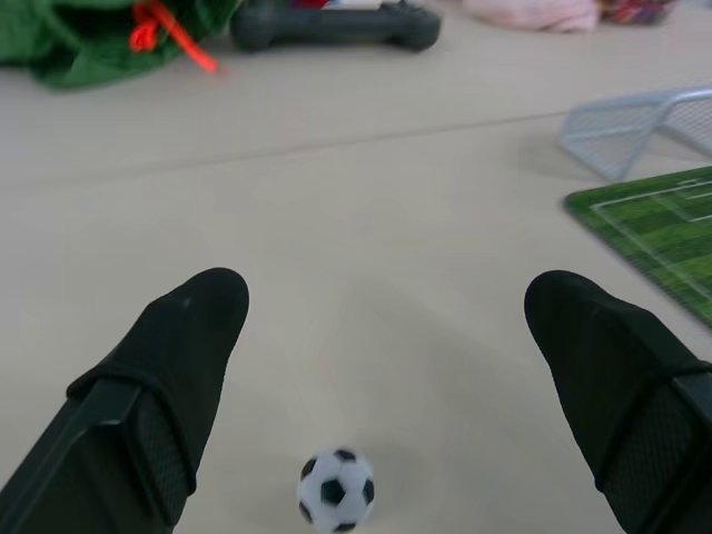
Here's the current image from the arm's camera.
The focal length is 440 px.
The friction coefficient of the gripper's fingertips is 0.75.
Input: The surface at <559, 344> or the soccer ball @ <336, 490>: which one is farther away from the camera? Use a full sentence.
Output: Of the surface at <559, 344> and the soccer ball @ <336, 490>, the one farther from the camera is the soccer ball @ <336, 490>.
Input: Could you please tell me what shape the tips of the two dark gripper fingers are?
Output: The tips of the gripper fingers are rounded.
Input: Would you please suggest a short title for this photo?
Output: Robot gripper at tabletop play
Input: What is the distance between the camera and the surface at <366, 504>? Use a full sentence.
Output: The range from the camera to the surface at <366, 504> is 11.6 centimetres.
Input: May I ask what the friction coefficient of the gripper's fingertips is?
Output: 0.75
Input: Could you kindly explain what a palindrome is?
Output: A palindrome is a word or phrase that reads the same forwards and backwards, such as "level".
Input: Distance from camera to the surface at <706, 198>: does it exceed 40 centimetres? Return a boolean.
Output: false
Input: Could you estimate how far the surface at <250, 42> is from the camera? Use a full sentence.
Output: As far as I can tell, the surface at <250, 42> is 40.9 centimetres from the camera.
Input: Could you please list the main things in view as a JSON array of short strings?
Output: ["two black gripper fingers", "black and white ball", "green mat with white lines", "light grey mesh frame", "green cloth", "orange-red cord", "dark grey object", "pale pink item", "pale surface"]
